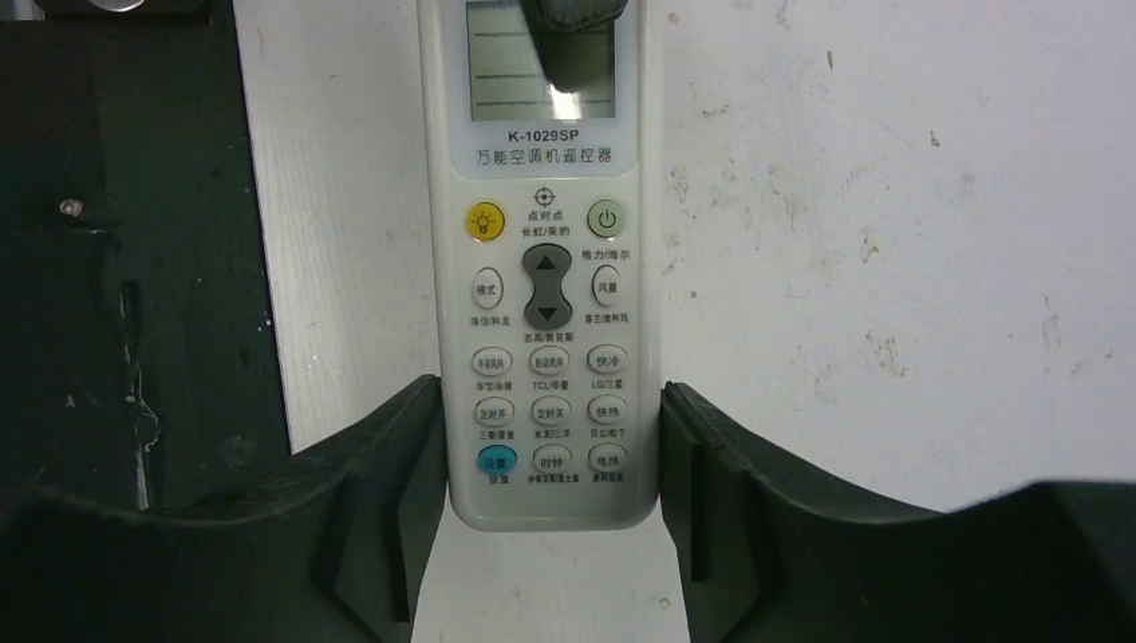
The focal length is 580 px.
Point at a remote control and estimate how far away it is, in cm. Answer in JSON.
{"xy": [541, 97], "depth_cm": 11.8}
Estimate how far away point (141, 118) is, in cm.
27.1
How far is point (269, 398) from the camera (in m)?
0.278
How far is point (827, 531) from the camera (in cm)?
5.6
